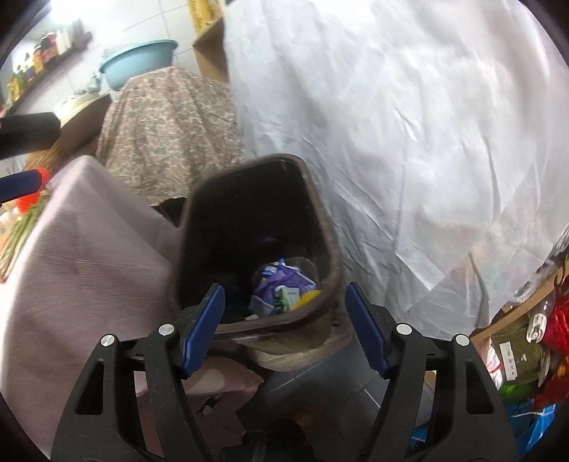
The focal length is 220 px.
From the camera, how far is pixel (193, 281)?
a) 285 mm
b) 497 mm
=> a)
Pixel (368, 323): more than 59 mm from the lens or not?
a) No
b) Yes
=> b)
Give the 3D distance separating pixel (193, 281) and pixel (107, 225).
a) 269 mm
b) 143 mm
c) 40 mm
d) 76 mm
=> b)
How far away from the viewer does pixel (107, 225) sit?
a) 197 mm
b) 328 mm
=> a)
